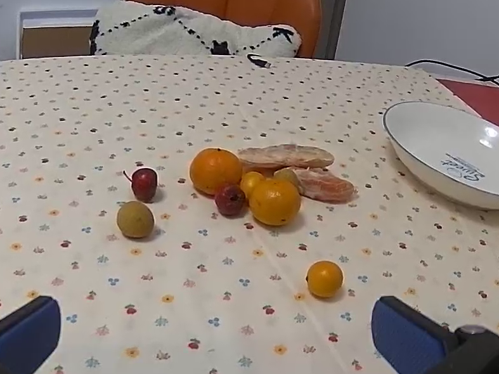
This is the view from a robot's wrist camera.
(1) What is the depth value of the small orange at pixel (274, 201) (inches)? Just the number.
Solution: 14.4
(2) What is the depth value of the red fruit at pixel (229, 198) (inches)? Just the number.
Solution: 14.9
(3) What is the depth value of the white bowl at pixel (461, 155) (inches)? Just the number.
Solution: 20.4
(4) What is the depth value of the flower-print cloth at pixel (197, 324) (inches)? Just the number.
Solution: 11.5
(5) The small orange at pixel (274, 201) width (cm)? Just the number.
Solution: 3.9
